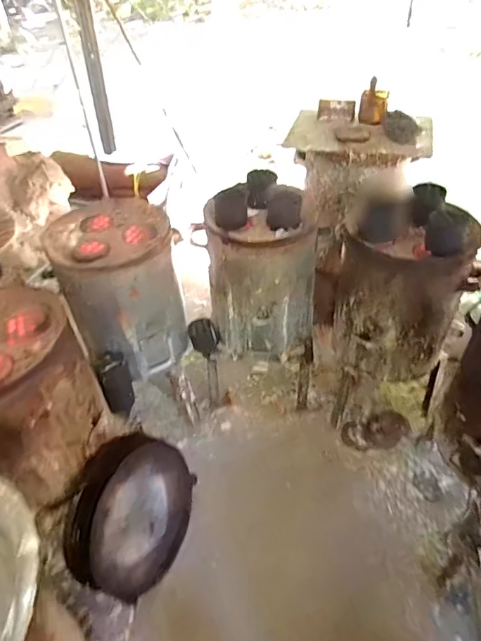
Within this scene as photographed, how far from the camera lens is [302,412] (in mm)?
1782

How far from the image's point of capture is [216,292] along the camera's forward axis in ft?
4.88

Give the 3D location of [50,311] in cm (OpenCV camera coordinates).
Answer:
(-48.6, -2.4, 112.5)

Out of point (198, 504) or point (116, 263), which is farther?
point (198, 504)

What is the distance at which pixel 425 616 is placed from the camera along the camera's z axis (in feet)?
4.14

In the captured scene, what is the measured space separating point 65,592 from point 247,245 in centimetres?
108.6

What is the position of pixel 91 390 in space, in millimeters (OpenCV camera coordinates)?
(-406, 190, 1192)

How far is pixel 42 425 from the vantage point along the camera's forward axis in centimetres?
104.6

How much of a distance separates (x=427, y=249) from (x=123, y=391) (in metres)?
1.02

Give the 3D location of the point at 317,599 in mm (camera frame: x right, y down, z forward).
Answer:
(248, 899, 1411)

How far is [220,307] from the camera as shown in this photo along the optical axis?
4.949 feet

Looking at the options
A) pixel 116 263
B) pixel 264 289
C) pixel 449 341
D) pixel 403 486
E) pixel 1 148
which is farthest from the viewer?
pixel 1 148

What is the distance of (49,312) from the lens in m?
1.12

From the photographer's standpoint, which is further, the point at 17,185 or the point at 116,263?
the point at 17,185

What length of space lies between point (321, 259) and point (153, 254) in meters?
0.76

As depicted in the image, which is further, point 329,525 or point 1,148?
point 1,148

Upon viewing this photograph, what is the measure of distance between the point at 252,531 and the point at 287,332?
0.72 m

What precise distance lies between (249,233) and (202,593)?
1.18 metres

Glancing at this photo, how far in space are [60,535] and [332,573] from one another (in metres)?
0.86

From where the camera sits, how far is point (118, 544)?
1.37 m

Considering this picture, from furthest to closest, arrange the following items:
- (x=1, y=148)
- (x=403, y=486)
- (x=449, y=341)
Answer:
1. (x=1, y=148)
2. (x=449, y=341)
3. (x=403, y=486)

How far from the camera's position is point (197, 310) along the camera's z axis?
2268 millimetres

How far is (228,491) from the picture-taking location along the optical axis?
1616mm
